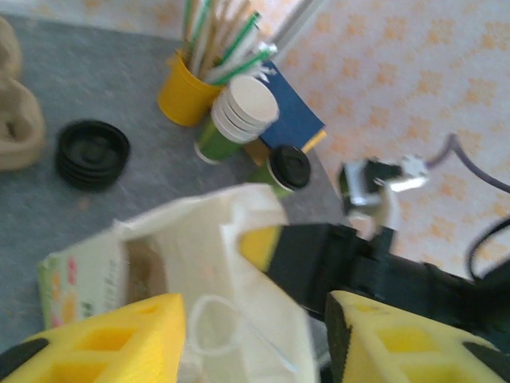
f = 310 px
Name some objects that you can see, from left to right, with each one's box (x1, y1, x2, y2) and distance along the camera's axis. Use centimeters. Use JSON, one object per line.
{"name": "cardboard cup holder", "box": [0, 77, 45, 171], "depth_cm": 37.8}
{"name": "black plastic cup lid", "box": [55, 120, 130, 190], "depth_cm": 42.5}
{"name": "yellow bucket", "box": [158, 53, 223, 127], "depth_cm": 54.6}
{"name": "green paper cup", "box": [195, 105, 258, 164], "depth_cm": 52.5}
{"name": "drinking straw", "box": [210, 44, 277, 85], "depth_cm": 50.0}
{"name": "drinking straw", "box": [220, 11, 261, 64], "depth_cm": 50.8}
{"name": "green paper cup", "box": [248, 145, 311, 198], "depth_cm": 52.5}
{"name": "black plastic cup lid", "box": [269, 145, 312, 190], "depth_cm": 53.3}

